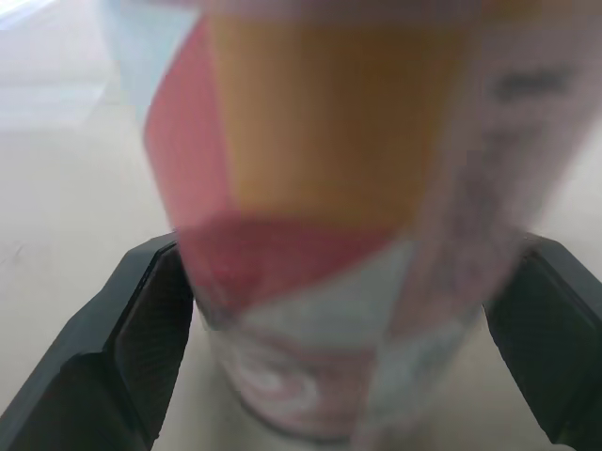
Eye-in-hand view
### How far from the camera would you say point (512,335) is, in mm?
74 mm

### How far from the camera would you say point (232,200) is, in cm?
7.0 cm

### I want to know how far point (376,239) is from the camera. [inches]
2.7 in

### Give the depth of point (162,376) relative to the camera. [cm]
6.8 cm

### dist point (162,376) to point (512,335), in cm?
6.9 cm

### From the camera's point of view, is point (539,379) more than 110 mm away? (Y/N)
N

